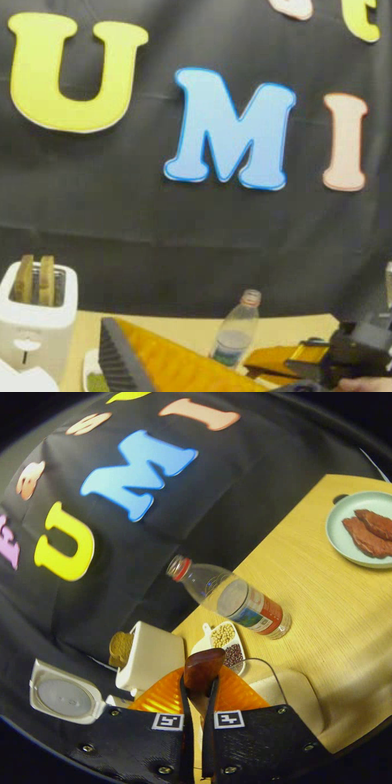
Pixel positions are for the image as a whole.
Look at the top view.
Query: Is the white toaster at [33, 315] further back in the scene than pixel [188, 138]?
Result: No.
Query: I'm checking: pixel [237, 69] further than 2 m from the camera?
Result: No.
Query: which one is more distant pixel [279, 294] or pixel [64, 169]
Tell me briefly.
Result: Of the two, pixel [279, 294] and pixel [64, 169], the farther is pixel [279, 294].
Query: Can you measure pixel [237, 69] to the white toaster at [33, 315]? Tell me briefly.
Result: Between pixel [237, 69] and the white toaster at [33, 315], the distance is 0.845 m.
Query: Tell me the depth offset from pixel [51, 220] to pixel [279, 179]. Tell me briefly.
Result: The depth gap between pixel [51, 220] and the farther pixel [279, 179] is 0.176 m.
